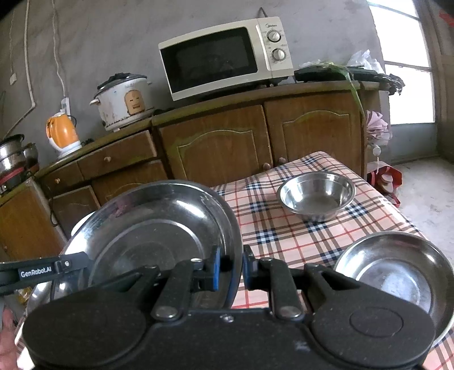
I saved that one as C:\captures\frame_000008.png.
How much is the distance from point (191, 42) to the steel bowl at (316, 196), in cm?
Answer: 66.3 centimetres
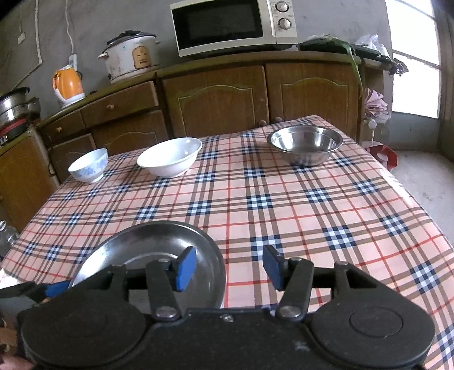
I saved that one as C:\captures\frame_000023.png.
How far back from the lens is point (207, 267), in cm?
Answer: 23.8 centimetres
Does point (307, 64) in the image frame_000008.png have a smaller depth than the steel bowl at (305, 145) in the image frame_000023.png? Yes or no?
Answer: no
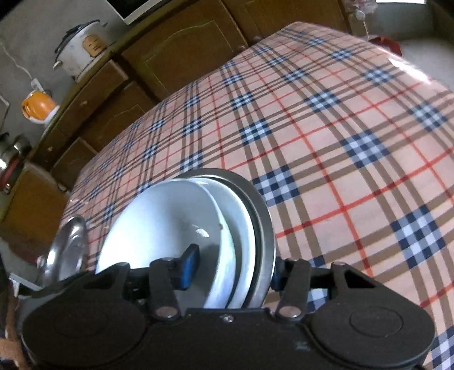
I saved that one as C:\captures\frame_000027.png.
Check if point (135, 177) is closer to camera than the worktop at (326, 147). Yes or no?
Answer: no
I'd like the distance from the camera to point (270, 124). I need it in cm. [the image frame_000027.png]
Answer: 25.8 centimetres
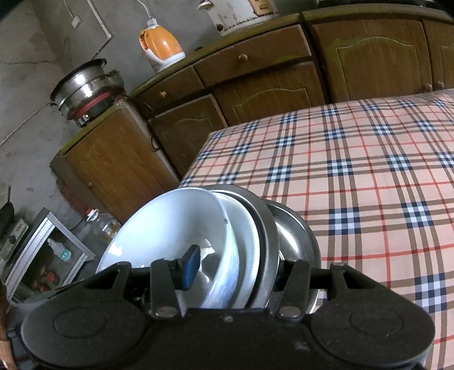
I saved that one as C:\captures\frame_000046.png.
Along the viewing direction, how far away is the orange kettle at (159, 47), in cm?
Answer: 69.0 centimetres
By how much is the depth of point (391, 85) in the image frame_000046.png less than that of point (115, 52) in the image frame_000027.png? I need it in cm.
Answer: 8.2 centimetres
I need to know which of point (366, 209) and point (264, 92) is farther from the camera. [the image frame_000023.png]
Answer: point (264, 92)
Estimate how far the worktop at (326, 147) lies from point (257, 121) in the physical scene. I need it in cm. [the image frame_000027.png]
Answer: 11.4 centimetres
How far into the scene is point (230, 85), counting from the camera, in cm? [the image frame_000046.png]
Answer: 64.1 centimetres
